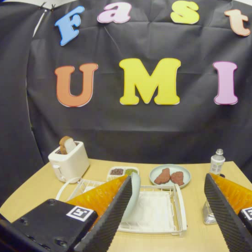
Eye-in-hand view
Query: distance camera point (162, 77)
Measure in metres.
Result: The depth is 0.746 m.
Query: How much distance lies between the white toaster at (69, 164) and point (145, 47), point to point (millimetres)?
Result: Looks like 779 mm.
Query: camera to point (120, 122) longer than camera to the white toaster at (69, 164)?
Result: Yes.
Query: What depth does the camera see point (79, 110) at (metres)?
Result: Estimated at 0.887 m.
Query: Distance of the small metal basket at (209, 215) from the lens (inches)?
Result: Around 12.4 in.
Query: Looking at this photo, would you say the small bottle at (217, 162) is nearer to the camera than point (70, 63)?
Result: Yes.
